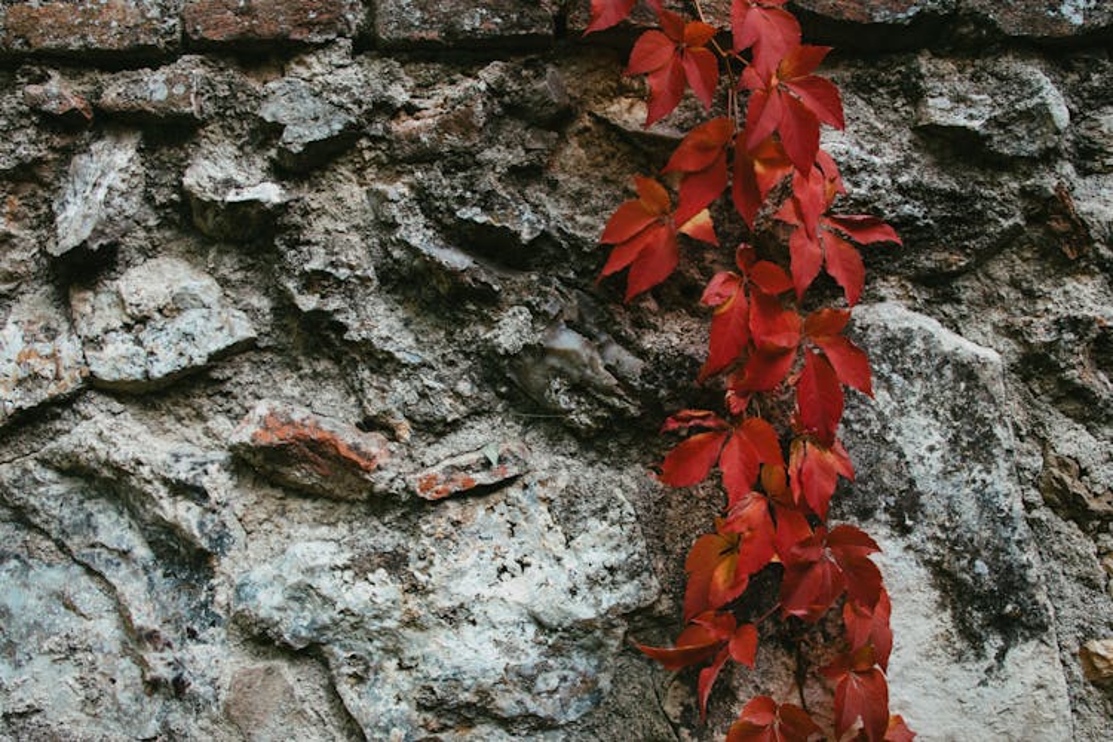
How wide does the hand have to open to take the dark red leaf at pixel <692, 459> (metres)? 0.033
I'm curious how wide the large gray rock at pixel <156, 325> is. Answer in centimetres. 13.6
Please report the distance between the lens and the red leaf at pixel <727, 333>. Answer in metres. 1.063
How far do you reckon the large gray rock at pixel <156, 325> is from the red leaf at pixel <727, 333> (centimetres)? 45.6
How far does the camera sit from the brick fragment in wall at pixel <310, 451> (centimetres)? 110.8
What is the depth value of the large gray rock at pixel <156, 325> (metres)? 1.114
